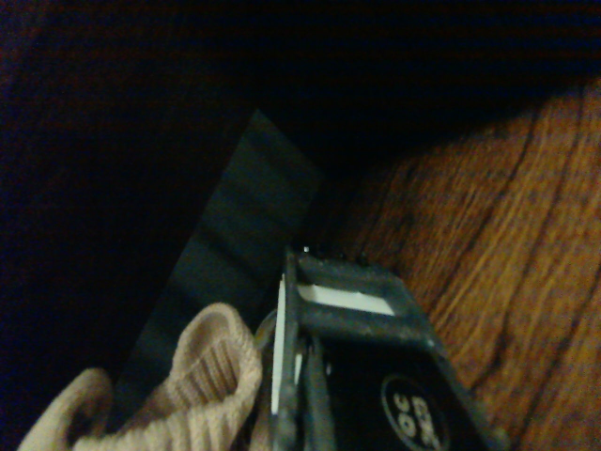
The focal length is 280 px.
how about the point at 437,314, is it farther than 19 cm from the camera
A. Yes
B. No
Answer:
B
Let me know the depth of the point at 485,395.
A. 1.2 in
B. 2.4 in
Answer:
B
